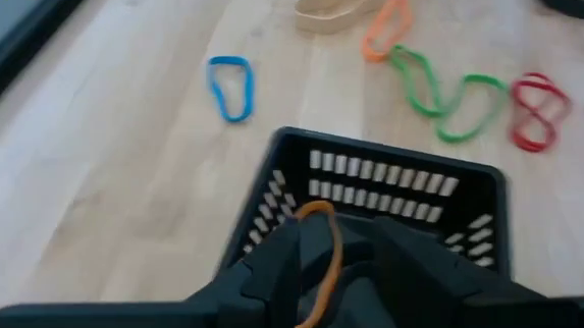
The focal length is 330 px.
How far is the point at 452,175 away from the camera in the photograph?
0.497ft

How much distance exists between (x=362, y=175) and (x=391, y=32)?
6.89 inches

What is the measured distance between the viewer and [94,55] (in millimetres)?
297

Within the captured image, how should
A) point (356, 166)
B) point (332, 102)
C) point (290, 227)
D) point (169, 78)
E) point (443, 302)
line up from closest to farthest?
1. point (443, 302)
2. point (290, 227)
3. point (356, 166)
4. point (332, 102)
5. point (169, 78)

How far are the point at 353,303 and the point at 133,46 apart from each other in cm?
28.1

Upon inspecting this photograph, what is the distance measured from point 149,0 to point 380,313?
1.164ft

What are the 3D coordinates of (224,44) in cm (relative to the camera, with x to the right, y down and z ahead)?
(-5.8, -10.5, 29.2)

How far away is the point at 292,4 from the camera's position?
31.9 cm

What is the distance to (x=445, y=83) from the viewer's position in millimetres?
247

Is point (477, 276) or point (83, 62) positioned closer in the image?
point (477, 276)

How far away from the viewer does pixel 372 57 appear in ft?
0.876

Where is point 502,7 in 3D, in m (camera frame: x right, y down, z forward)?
(0.193, -0.143, 0.294)

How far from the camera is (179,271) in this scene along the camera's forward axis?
18.1 cm

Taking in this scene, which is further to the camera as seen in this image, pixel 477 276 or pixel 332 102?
pixel 332 102

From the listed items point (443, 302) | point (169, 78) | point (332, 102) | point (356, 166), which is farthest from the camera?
point (169, 78)

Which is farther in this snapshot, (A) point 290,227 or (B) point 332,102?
(B) point 332,102

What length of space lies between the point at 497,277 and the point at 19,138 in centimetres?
30.5

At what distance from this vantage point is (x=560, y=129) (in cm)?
21.5

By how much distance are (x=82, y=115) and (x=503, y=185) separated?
281 mm

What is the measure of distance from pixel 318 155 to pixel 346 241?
2.01 inches

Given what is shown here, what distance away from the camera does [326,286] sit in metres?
0.164

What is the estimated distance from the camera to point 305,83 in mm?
258

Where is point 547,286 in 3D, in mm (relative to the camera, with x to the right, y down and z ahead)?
(131, 63, 161)
